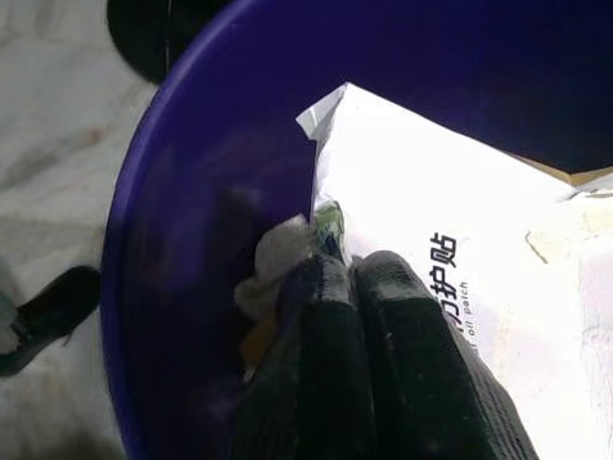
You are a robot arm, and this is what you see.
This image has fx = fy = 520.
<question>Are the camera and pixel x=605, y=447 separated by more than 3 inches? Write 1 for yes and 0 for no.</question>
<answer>1</answer>
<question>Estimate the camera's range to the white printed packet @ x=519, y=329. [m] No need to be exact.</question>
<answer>About 0.12 metres</answer>
